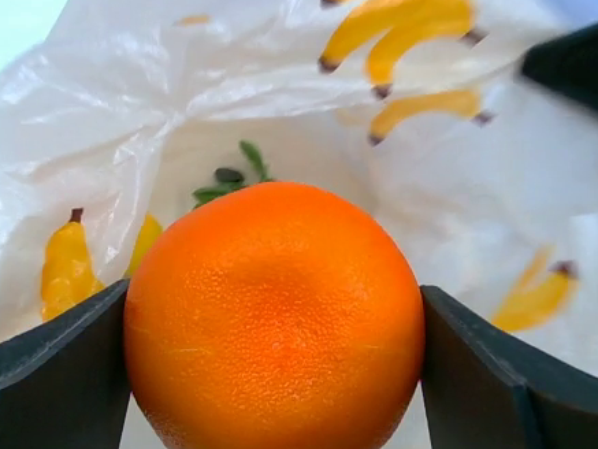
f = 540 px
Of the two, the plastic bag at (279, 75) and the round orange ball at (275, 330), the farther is the plastic bag.
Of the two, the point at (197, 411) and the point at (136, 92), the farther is the point at (136, 92).
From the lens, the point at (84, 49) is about 18.9 cm away.
